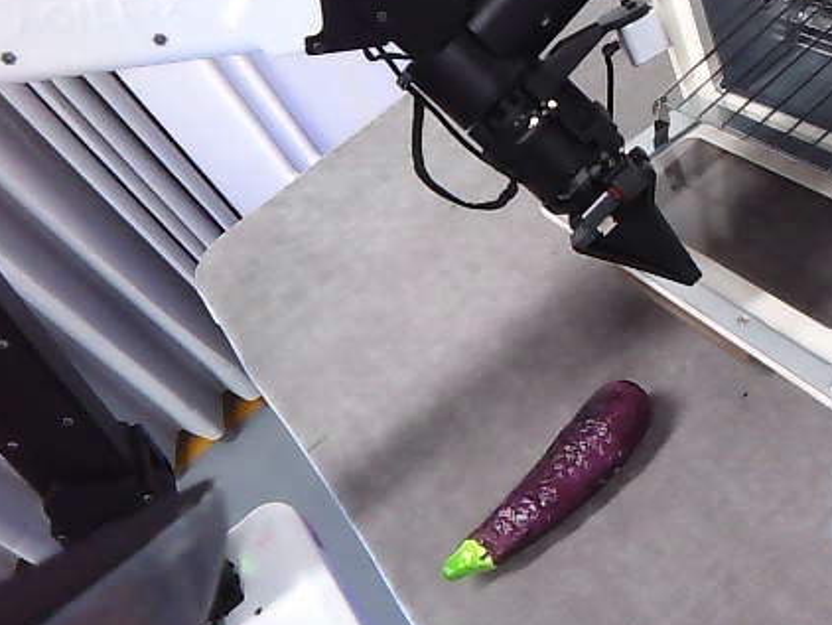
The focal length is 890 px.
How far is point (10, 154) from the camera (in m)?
1.41
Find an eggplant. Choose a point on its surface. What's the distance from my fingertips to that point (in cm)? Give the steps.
Where the fingertips would meet: pixel (543, 501), depth ≈ 13.4 cm
Eggplant: pixel (596, 442), depth ≈ 55.6 cm
Forward = object depth - fingertip depth = 55.6 - 13.4 = 42.2 cm
Right of the fingertips ≈ 3.3 cm
Down from the fingertips ≈ 4.5 cm
Distance = sqrt(forward^2 + right^2 + down^2) = sqrt(42.2^2 + 3.3^2 + 4.5^2) = 42.6 cm
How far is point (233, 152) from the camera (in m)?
1.55
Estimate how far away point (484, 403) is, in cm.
65.5
